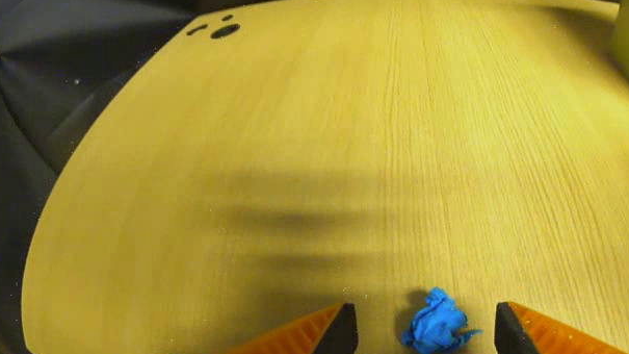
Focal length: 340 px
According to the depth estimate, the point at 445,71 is 12.3in from the camera.
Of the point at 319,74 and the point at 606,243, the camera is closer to the point at 606,243.
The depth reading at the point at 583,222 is 6.8in.
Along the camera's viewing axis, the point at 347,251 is 8.5in out.
